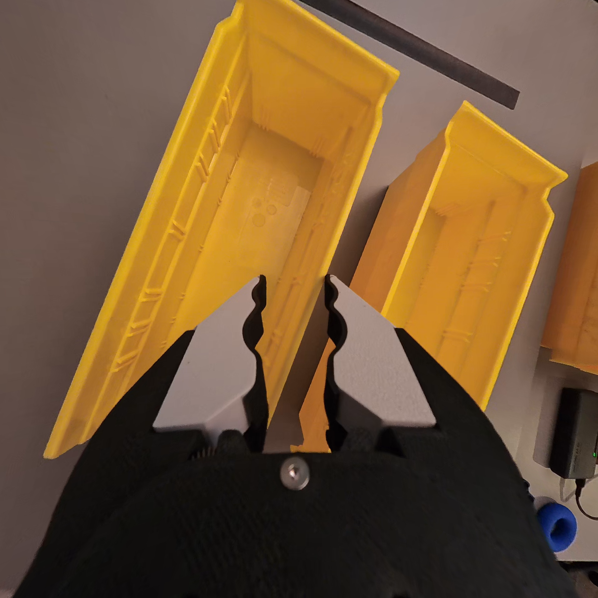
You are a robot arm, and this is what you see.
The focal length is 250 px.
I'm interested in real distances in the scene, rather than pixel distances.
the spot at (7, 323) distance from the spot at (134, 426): 24.0 cm.
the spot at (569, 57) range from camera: 31.9 cm.
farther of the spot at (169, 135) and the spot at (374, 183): The spot at (374, 183).
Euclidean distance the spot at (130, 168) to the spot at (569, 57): 53.6 cm.
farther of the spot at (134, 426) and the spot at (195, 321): The spot at (195, 321).
